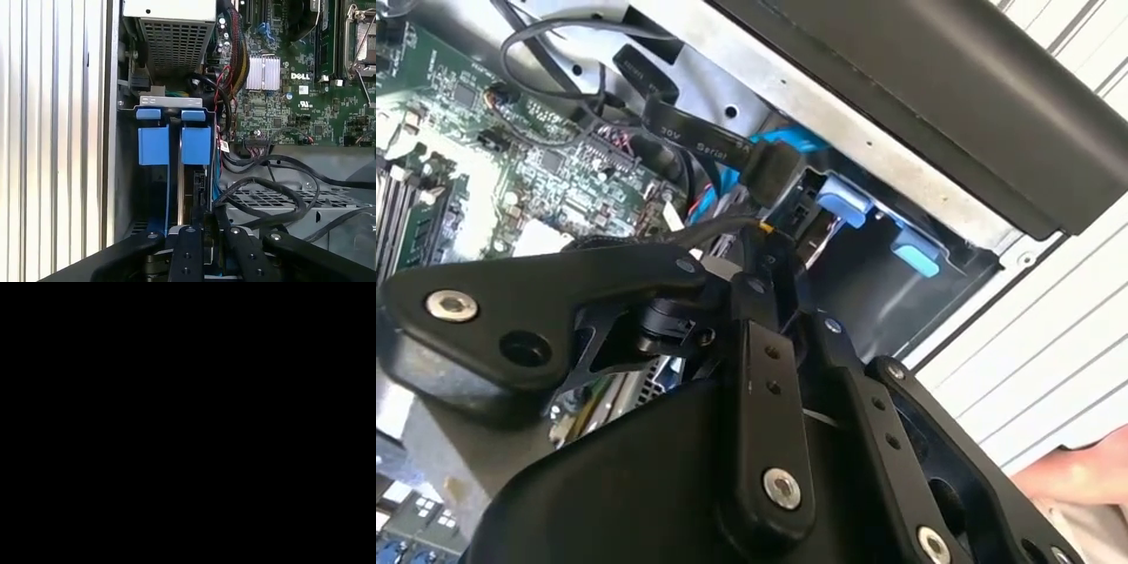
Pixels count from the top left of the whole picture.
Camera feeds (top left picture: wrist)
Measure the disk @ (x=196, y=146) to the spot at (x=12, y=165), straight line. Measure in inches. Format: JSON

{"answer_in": 10.5}

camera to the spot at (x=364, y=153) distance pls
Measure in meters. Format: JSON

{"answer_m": 0.331}

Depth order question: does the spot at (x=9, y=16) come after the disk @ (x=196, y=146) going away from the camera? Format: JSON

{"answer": true}

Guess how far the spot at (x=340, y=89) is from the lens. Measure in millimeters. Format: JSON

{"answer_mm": 318}

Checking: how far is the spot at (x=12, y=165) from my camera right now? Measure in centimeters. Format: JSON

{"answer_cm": 29.8}

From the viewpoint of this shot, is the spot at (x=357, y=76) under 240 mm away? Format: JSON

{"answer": false}

